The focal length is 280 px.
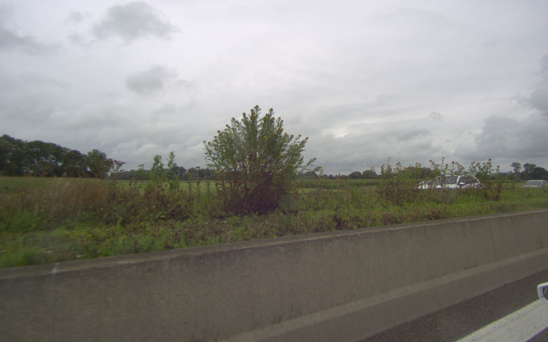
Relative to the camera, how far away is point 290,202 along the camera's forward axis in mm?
4575

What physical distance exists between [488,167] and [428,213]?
197 inches

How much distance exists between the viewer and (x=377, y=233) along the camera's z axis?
292 centimetres

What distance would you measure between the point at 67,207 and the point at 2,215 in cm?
56

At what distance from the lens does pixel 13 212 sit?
298 cm

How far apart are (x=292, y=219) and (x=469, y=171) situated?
7.15m

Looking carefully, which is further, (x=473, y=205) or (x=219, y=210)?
(x=473, y=205)

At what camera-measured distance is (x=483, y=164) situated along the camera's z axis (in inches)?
309

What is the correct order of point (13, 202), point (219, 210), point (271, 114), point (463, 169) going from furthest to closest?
1. point (463, 169)
2. point (271, 114)
3. point (219, 210)
4. point (13, 202)

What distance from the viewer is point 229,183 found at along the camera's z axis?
4390 mm

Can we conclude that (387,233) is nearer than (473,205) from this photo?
Yes

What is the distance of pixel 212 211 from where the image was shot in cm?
396

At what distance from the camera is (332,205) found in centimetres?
490

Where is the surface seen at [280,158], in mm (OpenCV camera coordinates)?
(100, -191, 4419)

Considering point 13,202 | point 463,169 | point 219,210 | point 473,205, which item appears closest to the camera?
point 13,202

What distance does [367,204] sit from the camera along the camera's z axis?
5341 mm

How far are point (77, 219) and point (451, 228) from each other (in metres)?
4.46

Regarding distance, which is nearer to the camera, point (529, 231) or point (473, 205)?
point (529, 231)

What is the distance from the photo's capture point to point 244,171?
4.62 m

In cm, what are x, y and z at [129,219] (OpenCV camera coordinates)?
(-166, 54, 327)

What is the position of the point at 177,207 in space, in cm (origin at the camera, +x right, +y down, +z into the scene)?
(-132, 48, 389)

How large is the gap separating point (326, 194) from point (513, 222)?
9.72 feet

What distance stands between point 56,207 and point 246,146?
2.63 meters
